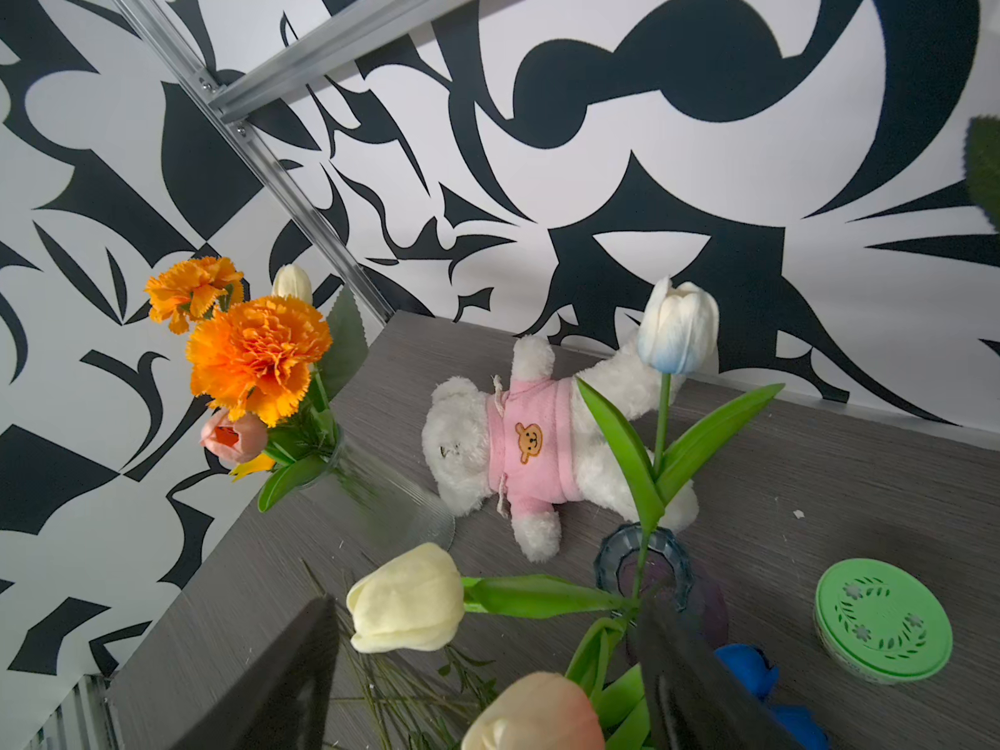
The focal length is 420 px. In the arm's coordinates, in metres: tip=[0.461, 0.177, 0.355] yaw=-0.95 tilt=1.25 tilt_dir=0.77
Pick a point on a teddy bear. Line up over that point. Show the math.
Teddy bear: at (510, 449)
Where the gripper would land: (572, 664)
Error right in the image ~ -0.106 m
Error up in the image ~ 0.225 m
Image right, in the arm's axes = (cos(yaw), sin(yaw)) = (cos(-0.95), sin(-0.95)) = (0.582, -0.813)
Image up, in the arm's axes = (-sin(yaw), cos(yaw)) = (0.813, 0.582)
Move = error right * image right + error up * image up = -0.106 * (0.582, -0.813) + 0.225 * (0.813, 0.582) = (0.121, 0.217) m
Target = tip + move = (0.461, 0.177) + (0.121, 0.217) = (0.582, 0.394) m
Length of the move = sqrt(0.121**2 + 0.217**2) = 0.248 m
Already lined up (within 0.02 m)? 0.248 >= 0.02, so no
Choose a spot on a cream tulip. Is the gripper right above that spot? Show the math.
Cream tulip: at (407, 601)
Where the gripper would land: (572, 664)
Error right in the image ~ -0.058 m
Error up in the image ~ 0.020 m
Image right, in the arm's axes = (cos(yaw), sin(yaw)) = (cos(-0.95), sin(-0.95)) = (0.582, -0.813)
Image up, in the arm's axes = (-sin(yaw), cos(yaw)) = (0.813, 0.582)
Move = error right * image right + error up * image up = -0.058 * (0.582, -0.813) + 0.020 * (0.813, 0.582) = (-0.017, 0.059) m
Target = tip + move = (0.461, 0.177) + (-0.017, 0.059) = (0.444, 0.236) m
Length of the move = sqrt((-0.017)**2 + 0.059**2) = 0.061 m
Lined up (within 0.02 m)? 0.061 >= 0.02, so no
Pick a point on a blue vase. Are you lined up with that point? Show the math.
Blue vase: at (605, 564)
Where the gripper would land: (572, 664)
Error right in the image ~ -0.012 m, ignoring height (the point only appears right of the landing spot because of the viewpoint)
Error up in the image ~ 0.078 m
Image right, in the arm's axes = (cos(yaw), sin(yaw)) = (cos(-0.95), sin(-0.95)) = (0.582, -0.813)
Image up, in the arm's axes = (-sin(yaw), cos(yaw)) = (0.813, 0.582)
Move = error right * image right + error up * image up = -0.012 * (0.582, -0.813) + 0.078 * (0.813, 0.582) = (0.056, 0.055) m
Target = tip + move = (0.461, 0.177) + (0.056, 0.055) = (0.517, 0.232) m
Length of the move = sqrt(0.056**2 + 0.055**2) = 0.078 m
Lined up (within 0.02 m)? 0.078 >= 0.02, so no
